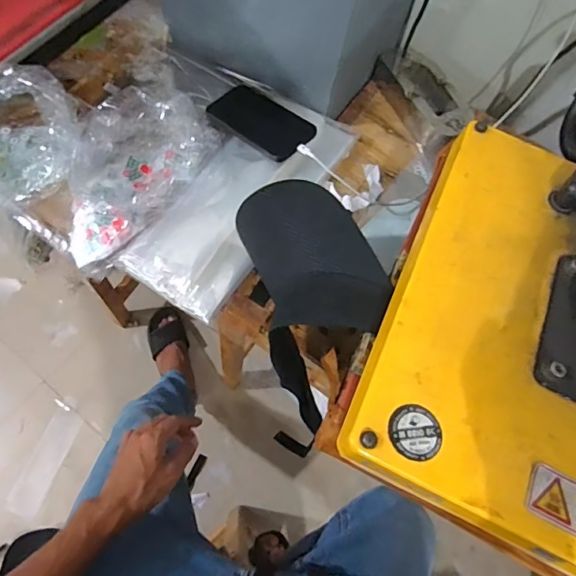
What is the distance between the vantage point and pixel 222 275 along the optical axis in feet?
1.918

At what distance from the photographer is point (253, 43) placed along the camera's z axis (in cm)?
67.9

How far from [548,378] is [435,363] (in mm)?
98

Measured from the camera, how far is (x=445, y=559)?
1.202 meters

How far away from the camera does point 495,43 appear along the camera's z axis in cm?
72.6

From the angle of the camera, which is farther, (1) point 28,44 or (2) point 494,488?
(1) point 28,44

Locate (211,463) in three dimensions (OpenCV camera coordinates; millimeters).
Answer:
(-209, 472, 1218)

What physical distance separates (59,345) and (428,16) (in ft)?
3.839

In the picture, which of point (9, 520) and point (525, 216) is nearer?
point (525, 216)

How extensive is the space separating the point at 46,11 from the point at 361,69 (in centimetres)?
46.1

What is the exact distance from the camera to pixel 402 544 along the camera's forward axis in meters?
0.629

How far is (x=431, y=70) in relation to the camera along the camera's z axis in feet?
2.449

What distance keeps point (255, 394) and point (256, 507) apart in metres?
0.336

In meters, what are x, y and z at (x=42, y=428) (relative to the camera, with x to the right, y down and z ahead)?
(-0.674, 0.384, 1.210)

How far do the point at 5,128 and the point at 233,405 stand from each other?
992 mm

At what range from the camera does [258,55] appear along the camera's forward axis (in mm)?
690

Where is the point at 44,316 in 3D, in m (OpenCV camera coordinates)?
(-0.720, 0.084, 1.315)

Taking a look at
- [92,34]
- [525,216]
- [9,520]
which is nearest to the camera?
[525,216]

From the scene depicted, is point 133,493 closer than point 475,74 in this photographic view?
Yes

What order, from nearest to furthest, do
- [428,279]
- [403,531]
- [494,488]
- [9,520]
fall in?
[494,488]
[428,279]
[403,531]
[9,520]

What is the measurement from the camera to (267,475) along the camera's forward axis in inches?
48.67

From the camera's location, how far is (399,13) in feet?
2.387

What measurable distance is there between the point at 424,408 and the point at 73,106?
586 millimetres
